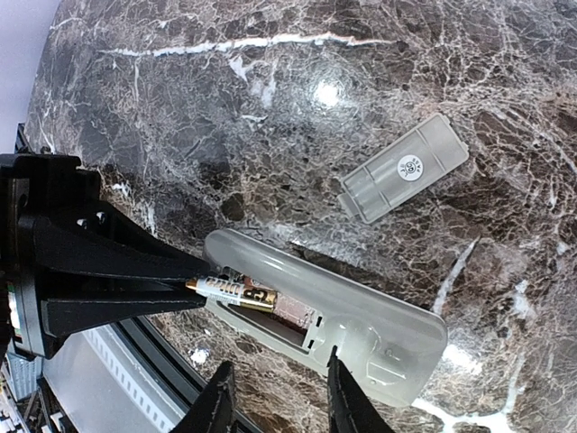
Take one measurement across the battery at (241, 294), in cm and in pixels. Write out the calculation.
True size ≈ 4.2 cm
Edge pixels: (186, 283), (275, 301)
Size in pixels = √((275 - 186)² + (301 - 283)²) = 91 px
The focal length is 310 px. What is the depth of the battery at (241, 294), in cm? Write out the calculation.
Distance from the camera = focal length × true size / size in pixels = 310 × 4.2 / 91 = 14.3 cm
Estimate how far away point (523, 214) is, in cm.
10.1
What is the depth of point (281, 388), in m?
0.169
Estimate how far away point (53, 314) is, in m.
0.105
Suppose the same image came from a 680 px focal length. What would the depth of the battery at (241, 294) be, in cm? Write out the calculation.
Distance from the camera = focal length × true size / size in pixels = 680 × 4.2 / 91 = 31.4 cm
